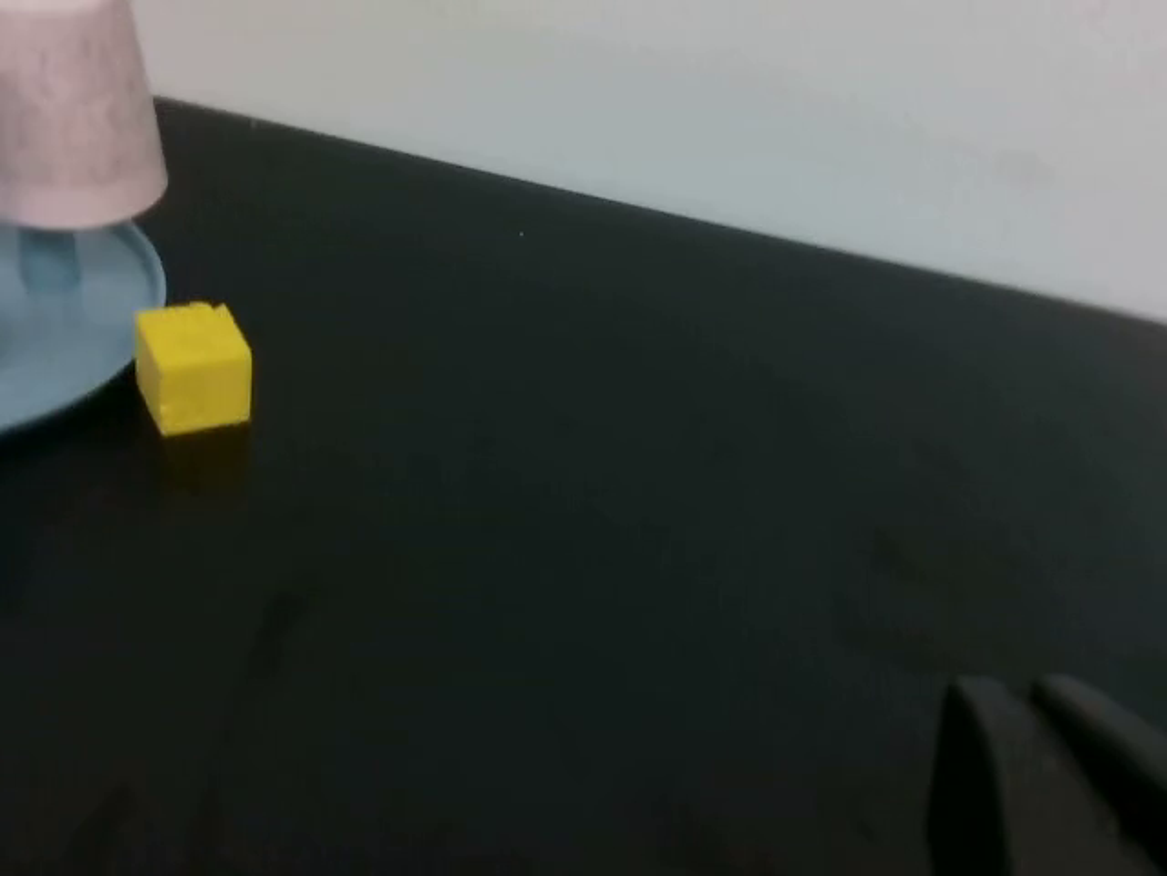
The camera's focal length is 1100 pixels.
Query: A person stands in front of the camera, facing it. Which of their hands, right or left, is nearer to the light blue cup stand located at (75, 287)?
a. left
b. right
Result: b
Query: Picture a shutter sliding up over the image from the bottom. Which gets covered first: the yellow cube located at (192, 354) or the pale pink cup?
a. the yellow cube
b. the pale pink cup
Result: a
